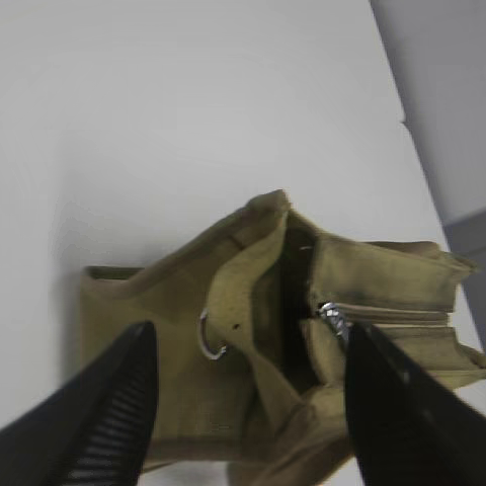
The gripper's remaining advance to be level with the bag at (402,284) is 19.4 cm.
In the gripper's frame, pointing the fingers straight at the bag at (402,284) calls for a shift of 10.2 cm to the right and 8.1 cm down.
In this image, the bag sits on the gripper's right.
